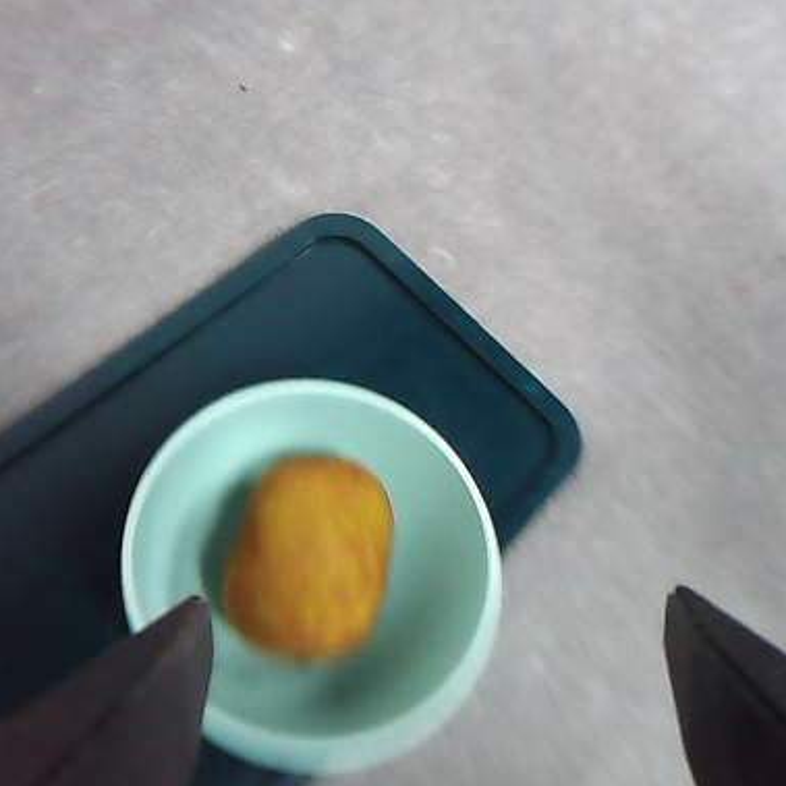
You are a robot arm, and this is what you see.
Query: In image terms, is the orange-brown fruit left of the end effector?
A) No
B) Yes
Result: B
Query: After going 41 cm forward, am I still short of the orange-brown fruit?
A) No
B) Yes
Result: A
